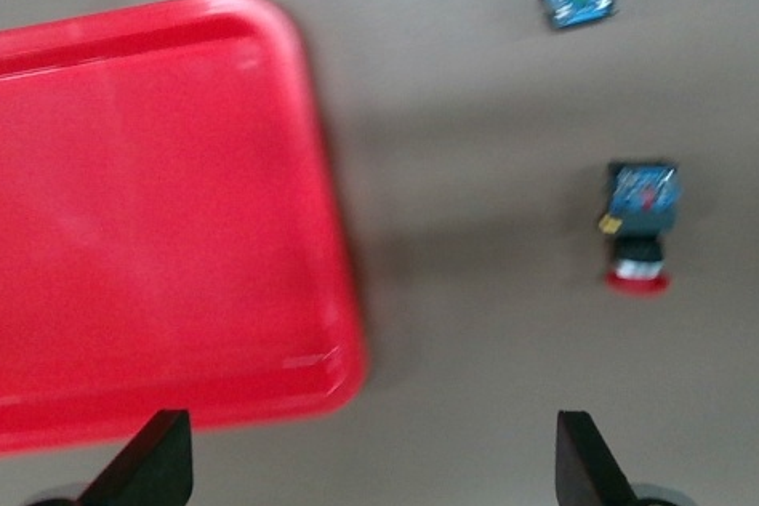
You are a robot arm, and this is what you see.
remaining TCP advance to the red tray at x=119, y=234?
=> around 0.23 meters
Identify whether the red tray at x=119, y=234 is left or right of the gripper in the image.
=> left
